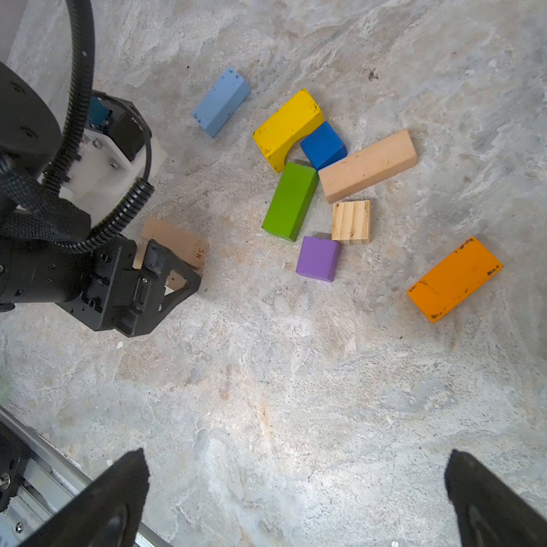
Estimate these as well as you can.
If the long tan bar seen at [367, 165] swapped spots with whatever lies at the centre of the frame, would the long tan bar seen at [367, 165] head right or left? Left
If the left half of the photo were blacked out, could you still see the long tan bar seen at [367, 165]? Yes
